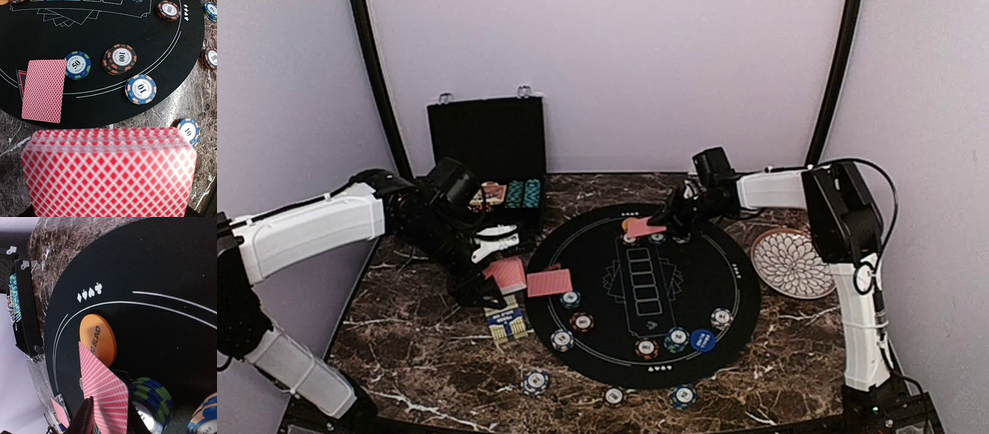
**Shift needed to aim at the single red-backed card at (104,390), excluding any forward motion?**
left 0.002 m / up 0.013 m

